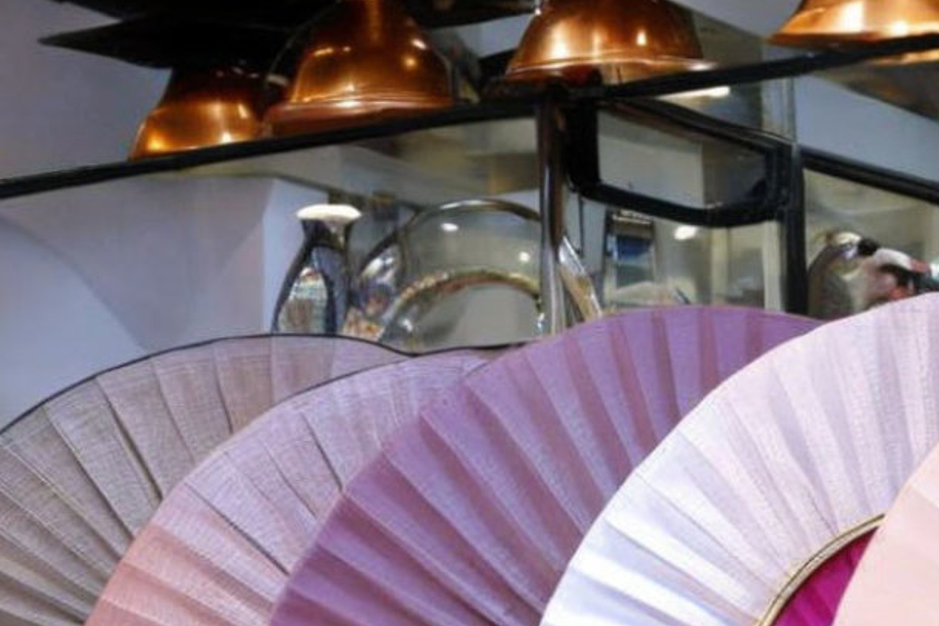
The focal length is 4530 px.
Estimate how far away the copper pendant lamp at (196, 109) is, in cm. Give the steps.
Endpoints: (137, 131), (263, 110)
Real span: about 16.5 cm
Span in pixels = sqrt((263 - 137)^2 + (131 - 110)^2) = 128 px
Depth = focal length * real span / span in pixels = 4530 * 16.5 / 128 = 583.9 cm
